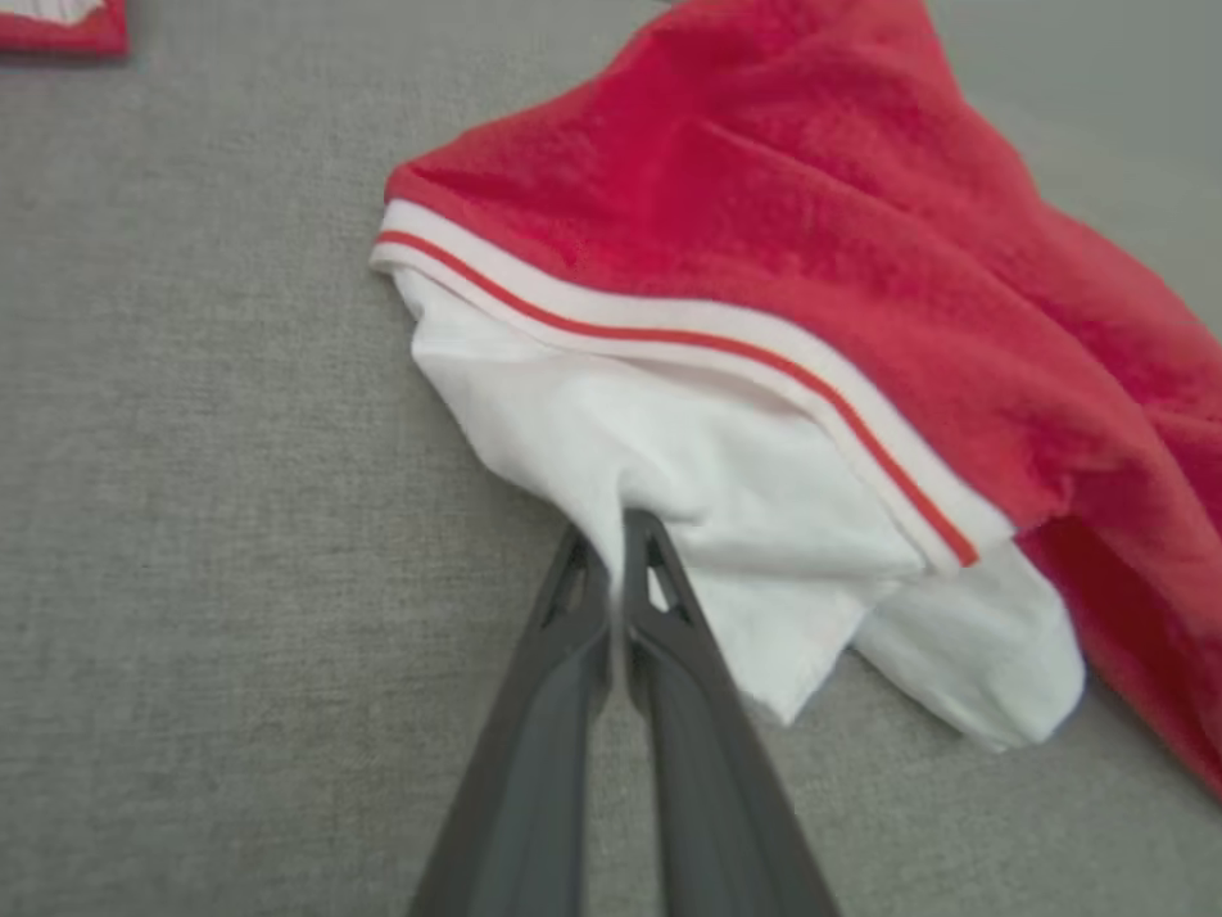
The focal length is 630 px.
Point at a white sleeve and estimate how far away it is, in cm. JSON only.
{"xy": [632, 441], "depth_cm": 11.2}
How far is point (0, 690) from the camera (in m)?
0.10
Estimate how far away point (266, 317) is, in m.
0.14
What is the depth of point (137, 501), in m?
0.11
